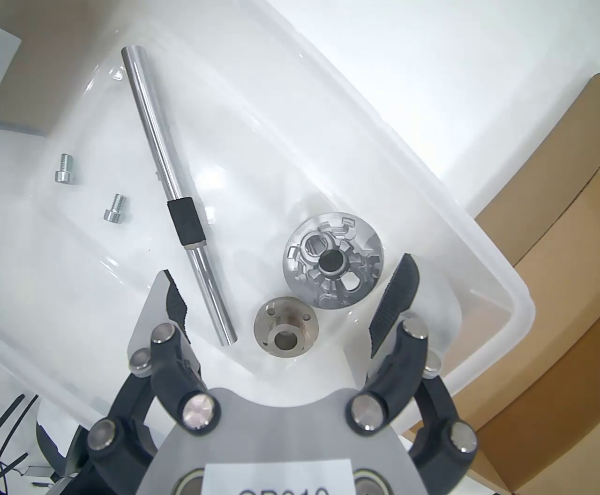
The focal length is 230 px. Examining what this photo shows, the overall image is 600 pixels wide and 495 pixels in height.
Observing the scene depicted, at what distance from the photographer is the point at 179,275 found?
196mm

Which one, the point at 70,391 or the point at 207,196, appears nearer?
the point at 207,196

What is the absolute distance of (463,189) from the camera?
0.18m

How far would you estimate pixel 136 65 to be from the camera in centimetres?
14.8

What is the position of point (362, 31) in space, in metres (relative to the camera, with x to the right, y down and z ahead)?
(0.053, -0.165, 0.158)

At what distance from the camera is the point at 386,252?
0.627ft

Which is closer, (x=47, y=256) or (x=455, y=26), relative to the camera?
(x=455, y=26)

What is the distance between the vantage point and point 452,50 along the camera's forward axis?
160 mm

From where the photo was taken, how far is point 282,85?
16.0cm

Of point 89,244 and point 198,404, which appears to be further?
point 89,244

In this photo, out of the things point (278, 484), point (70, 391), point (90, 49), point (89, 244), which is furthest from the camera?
point (70, 391)

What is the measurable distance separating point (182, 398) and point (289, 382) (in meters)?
0.18

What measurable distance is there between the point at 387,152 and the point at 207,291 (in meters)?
0.18

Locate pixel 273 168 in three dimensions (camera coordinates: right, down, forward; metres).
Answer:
(-0.015, -0.062, 0.176)

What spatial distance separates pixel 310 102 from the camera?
164mm

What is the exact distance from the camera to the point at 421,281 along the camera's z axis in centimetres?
8.6

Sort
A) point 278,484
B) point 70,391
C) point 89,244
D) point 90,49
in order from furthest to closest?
point 70,391
point 89,244
point 90,49
point 278,484

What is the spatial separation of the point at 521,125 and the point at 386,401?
25.0 cm

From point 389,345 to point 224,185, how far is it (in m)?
0.16

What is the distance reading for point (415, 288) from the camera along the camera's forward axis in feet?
0.28

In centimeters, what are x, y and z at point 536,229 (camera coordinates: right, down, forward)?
(15.8, -1.4, 13.4)

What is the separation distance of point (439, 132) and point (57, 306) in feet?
1.25

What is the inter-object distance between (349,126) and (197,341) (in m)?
0.23
